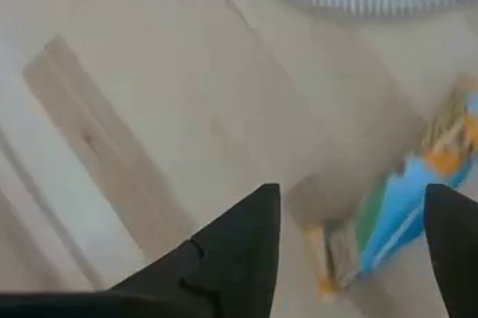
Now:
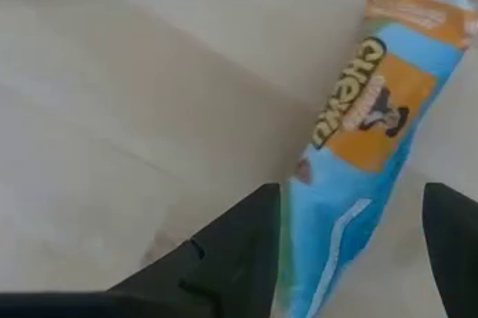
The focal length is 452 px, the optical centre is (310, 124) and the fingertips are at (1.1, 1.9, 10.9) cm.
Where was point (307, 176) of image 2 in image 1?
[402, 170]
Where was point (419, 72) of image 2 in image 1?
out of view
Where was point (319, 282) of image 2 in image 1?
[384, 245]
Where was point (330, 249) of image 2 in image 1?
[400, 227]
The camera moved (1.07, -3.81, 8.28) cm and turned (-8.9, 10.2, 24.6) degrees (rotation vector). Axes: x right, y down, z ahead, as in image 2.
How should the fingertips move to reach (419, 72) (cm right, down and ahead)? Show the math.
Same point in image 1: out of view, so can't triangulate
Depth by eye ~ 11.8 cm
Right of the camera = (x - centre x) * depth / focal length = (419 - 310) * 11.8 / 452 = 2.8 cm
Down from the camera = (y - centre y) * depth / focal length = (72 - 124) * 11.8 / 452 = -1.4 cm
From the fingertips = (right, down, depth) - fingertips = (2.8, -1.4, 11.8) - (1.1, 1.9, 10.9) = (1.7, -3.3, 0.9) cm
Between the fingers? no
